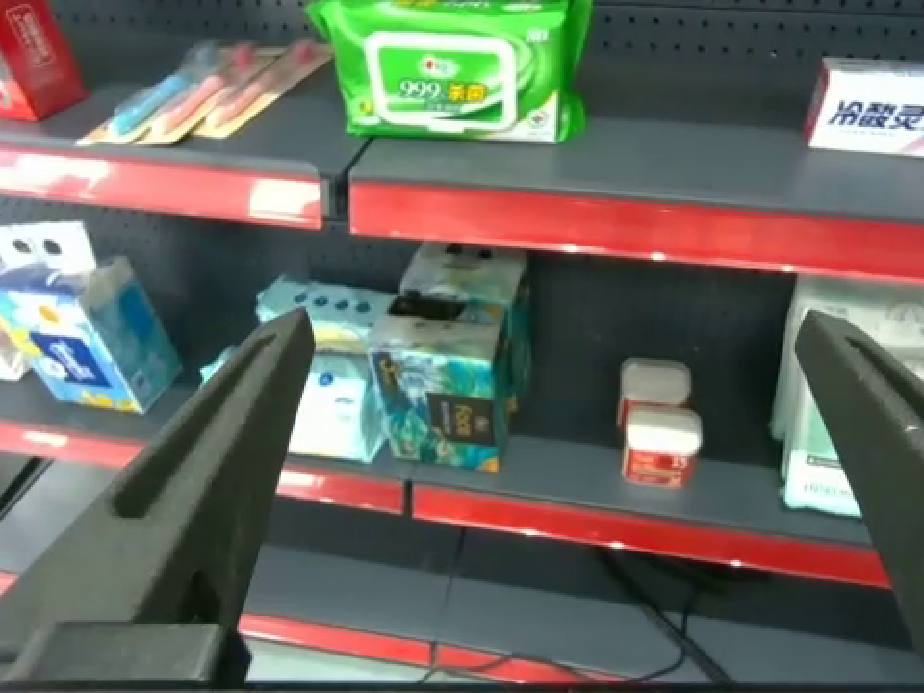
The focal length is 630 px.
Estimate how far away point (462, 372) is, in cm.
66.5
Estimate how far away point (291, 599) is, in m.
1.13
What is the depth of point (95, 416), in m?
0.92
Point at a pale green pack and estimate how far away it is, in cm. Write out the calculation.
Position in the image: (455, 66)
Edge pixels: (337, 71), (574, 71)
Size in pixels = 574 - 337 = 237 px
Real size ≈ 18.9 cm
Distance = focal length * real size / size in pixels = 630 * 18.9 / 237 = 50.2 cm
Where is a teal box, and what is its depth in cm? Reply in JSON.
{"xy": [437, 355], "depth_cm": 65.8}
